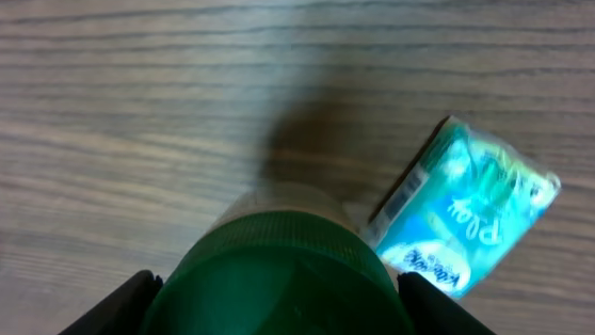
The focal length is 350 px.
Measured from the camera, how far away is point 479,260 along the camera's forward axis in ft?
0.497

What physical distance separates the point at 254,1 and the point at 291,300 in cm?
13.4

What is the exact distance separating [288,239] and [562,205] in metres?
0.172

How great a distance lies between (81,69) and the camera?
17.2cm

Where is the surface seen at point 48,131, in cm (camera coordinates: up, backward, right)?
(2.0, -18.5, -13.7)

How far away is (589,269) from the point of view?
18.9 cm

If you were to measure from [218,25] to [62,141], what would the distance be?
110 millimetres

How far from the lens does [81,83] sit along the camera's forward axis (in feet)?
0.572

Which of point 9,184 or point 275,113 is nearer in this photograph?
point 275,113

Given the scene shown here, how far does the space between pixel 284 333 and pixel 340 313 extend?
0.041ft

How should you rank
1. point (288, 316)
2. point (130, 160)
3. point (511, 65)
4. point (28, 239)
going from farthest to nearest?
point (28, 239) → point (130, 160) → point (511, 65) → point (288, 316)

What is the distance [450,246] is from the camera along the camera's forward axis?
0.151 m

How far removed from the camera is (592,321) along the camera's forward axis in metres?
0.200

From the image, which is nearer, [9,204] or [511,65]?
[511,65]

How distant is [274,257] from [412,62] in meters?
0.124

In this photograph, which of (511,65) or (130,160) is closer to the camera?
(511,65)

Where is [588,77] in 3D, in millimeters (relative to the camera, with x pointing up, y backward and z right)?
(40, -156, 129)

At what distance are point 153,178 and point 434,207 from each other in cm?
14.6

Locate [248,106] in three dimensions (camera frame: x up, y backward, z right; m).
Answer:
(0.031, -0.172, -0.024)

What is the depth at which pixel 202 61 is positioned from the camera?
0.166 meters

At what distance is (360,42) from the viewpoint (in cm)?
15.8

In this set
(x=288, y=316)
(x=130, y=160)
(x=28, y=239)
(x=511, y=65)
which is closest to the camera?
(x=288, y=316)

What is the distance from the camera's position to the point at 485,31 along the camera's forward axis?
152mm
